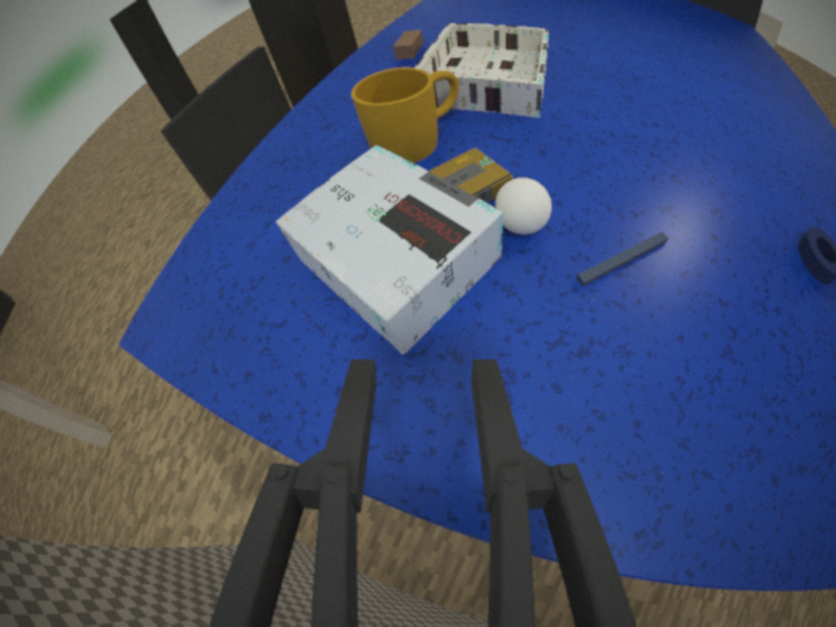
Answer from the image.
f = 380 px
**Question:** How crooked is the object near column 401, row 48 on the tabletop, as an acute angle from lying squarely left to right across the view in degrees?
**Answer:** 77

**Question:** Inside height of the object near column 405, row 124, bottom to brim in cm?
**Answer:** 7.0

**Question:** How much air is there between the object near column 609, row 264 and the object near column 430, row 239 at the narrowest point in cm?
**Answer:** 5.8

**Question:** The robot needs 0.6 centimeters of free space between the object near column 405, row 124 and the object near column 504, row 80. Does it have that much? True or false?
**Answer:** true

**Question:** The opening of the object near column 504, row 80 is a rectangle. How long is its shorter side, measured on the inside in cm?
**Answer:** 13.0

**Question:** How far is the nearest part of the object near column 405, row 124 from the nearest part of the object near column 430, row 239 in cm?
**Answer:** 2.9

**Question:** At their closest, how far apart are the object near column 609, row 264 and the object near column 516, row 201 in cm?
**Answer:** 4.4

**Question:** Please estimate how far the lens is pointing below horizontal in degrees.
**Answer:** 61

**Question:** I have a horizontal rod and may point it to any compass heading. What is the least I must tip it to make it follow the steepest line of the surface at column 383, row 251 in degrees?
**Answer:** 0

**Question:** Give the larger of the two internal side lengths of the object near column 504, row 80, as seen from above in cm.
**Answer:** 17.2

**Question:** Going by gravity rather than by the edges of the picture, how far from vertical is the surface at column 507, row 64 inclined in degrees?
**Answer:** 90

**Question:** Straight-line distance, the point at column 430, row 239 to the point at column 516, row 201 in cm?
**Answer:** 7.3

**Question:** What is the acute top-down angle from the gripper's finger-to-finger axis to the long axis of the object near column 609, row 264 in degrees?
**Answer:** 24

